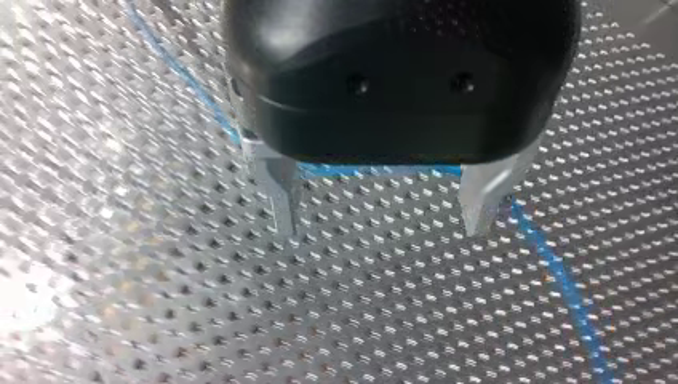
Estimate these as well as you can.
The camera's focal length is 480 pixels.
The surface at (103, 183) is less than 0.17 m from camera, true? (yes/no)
No.
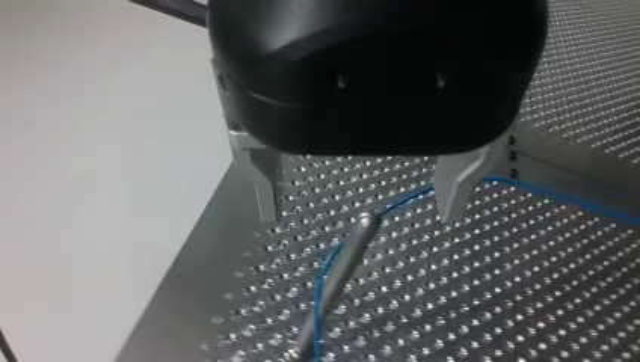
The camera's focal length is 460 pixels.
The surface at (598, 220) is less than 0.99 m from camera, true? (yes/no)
Yes.
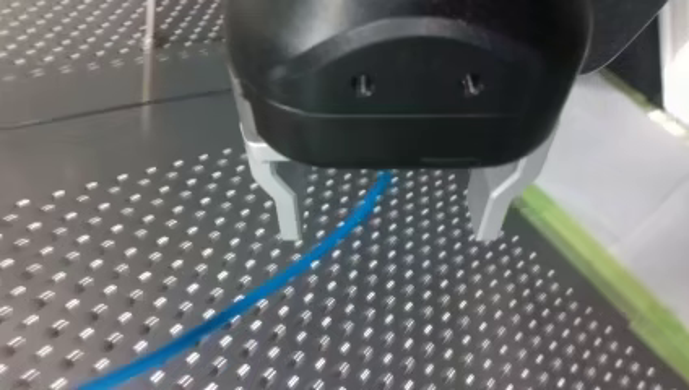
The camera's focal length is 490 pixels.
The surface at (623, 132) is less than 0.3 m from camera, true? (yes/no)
No.
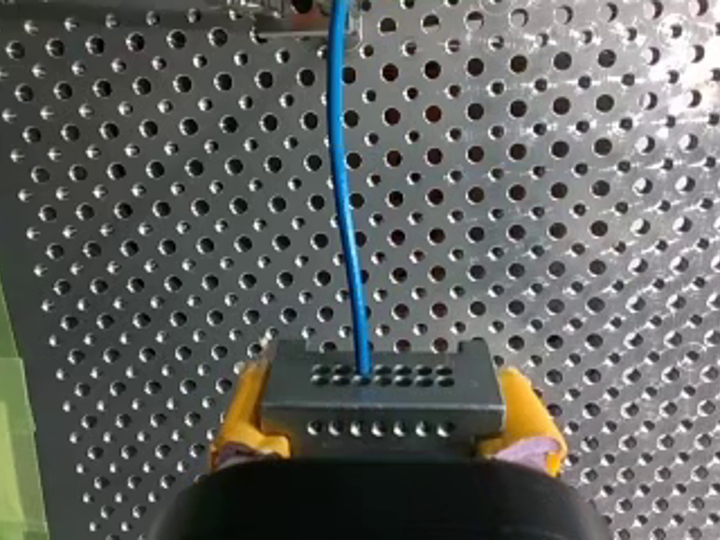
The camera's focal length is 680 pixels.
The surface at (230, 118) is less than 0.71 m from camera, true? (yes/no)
Yes.
